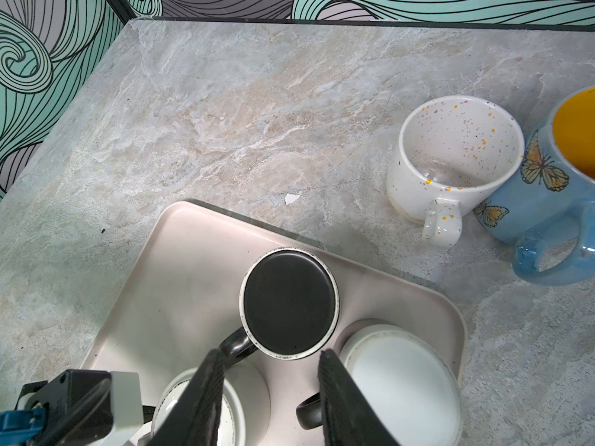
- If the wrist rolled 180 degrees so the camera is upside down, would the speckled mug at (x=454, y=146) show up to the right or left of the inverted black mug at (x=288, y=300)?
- Left
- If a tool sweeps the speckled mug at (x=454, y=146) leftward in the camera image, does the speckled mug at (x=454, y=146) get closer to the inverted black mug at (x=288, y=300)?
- Yes
